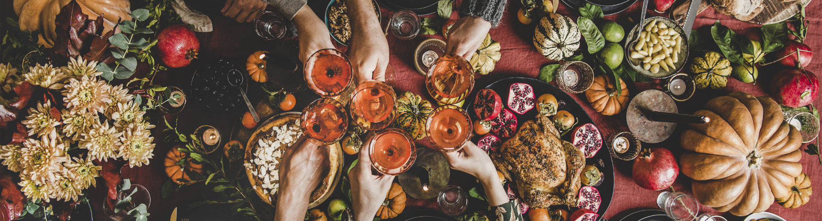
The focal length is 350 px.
<question>Measure how far the silver spoon near (238, 83) and the wine glass near (450, 79) are from each other. Answer in inches.</question>
<answer>Estimated: 17.0 inches.</answer>
<question>Distance of the large tan pumpkin near (740, 154) relative to the roast turkey near (541, 164), in inches?</question>
<answer>roughly 18.0 inches</answer>
<question>what is distance between the striped green and white squash near (556, 36) and the point at (641, 1)
Answer in inches.</question>
<answer>It comes to 11.4 inches.</answer>
<question>Tell me the distance from the camera to the roast turkey. Answer in inches.</question>
<answer>About 28.0 inches.</answer>
<question>What's the camera depth reading for the wine glass near (450, 79), in inches?</question>
<answer>About 24.6 inches from the camera.</answer>
<question>Which one is less deep in the scene, the point at (739, 5) or the silver spoon near (238, 83)?</question>
<answer>The closer one is the silver spoon near (238, 83).</answer>
<question>Give the depth of the large tan pumpkin near (740, 154) relative to the camera. Answer in inches.</question>
<answer>I'd say 30.0 inches.</answer>
